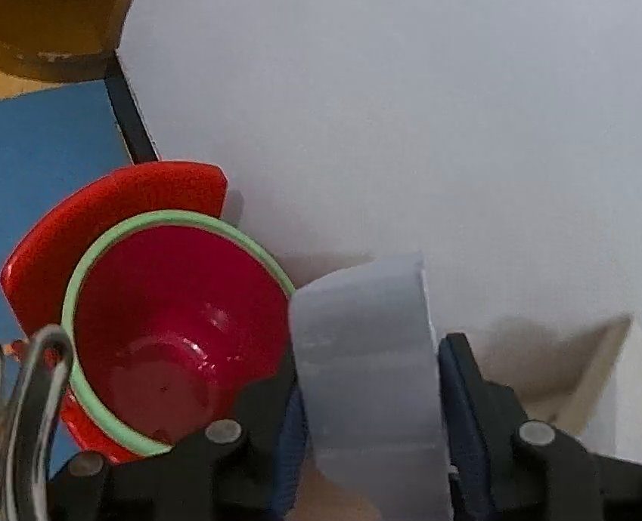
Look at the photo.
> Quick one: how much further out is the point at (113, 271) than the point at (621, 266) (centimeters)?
About 15.3 cm.
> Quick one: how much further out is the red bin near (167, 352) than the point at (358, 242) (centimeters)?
About 9.1 cm.
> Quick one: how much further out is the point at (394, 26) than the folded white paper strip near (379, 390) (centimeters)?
About 28.8 cm.
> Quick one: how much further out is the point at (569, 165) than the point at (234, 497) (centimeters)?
About 24.9 cm.
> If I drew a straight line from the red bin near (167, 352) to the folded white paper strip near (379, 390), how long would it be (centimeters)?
About 57.9 cm.
